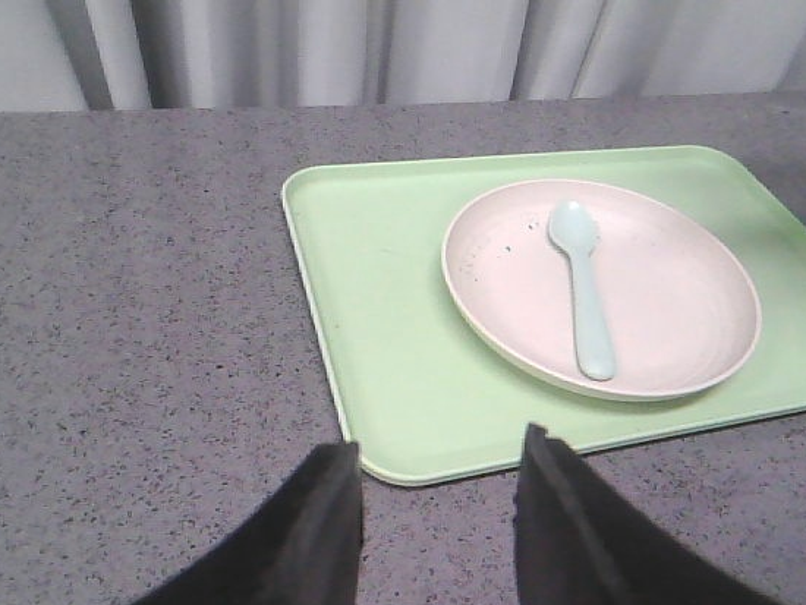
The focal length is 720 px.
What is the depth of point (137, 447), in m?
0.352
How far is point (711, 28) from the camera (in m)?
0.696
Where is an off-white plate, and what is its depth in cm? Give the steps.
Position in the image: (680, 303)
Opposite edges: (443, 245), (758, 335)
Size in the image = √((758 − 443)² + (335 − 245)²) = 328 px
True size ≈ 19.5 cm
Depth = focal length × true size ÷ size in the image = 720 × 19.5 ÷ 328 = 42.8 cm
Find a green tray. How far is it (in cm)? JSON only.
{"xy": [435, 409], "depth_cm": 39.0}
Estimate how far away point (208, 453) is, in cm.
35.5
